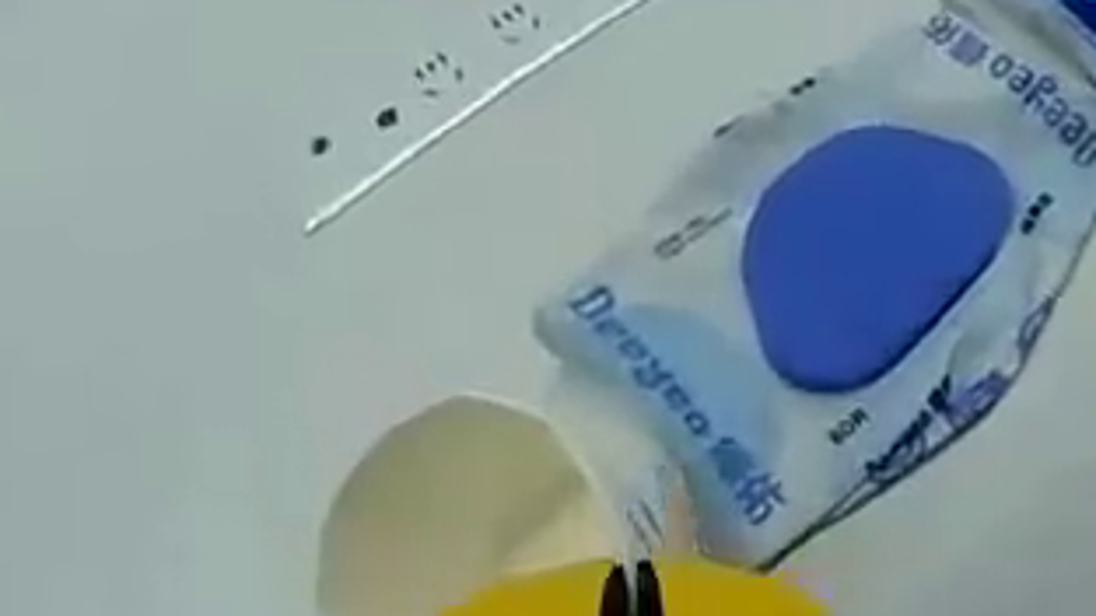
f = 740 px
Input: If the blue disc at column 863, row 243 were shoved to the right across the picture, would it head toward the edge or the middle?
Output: The edge
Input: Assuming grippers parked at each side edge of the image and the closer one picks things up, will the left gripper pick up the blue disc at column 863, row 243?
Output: No
